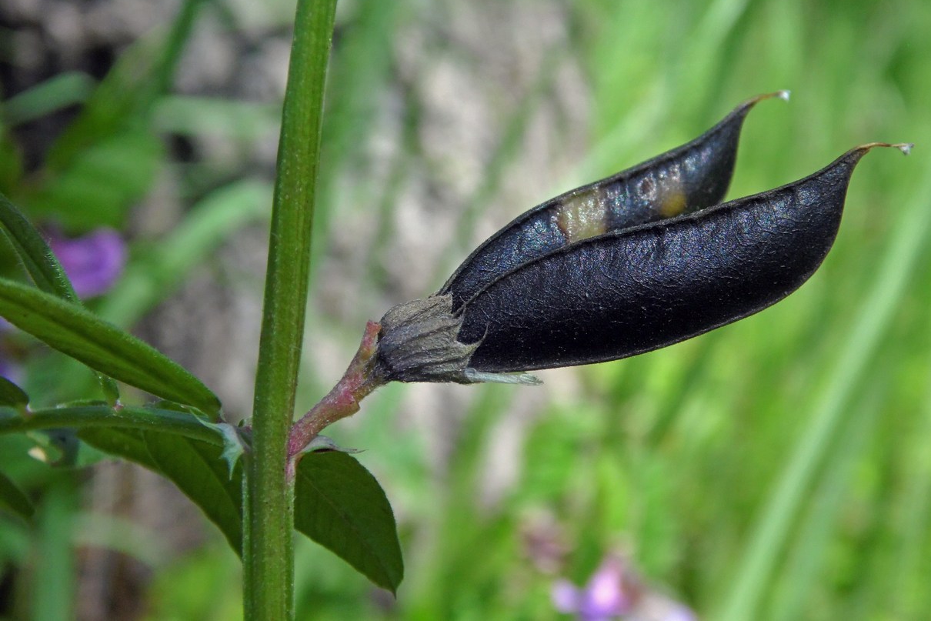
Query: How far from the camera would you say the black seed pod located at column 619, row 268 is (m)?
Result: 0.070 meters
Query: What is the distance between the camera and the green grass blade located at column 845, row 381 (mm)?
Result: 167 millimeters
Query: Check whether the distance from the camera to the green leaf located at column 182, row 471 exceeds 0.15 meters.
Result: Nope
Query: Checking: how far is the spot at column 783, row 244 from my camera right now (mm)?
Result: 70 millimeters
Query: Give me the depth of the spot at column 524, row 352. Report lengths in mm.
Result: 71 millimeters
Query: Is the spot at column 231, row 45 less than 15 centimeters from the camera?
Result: Nope
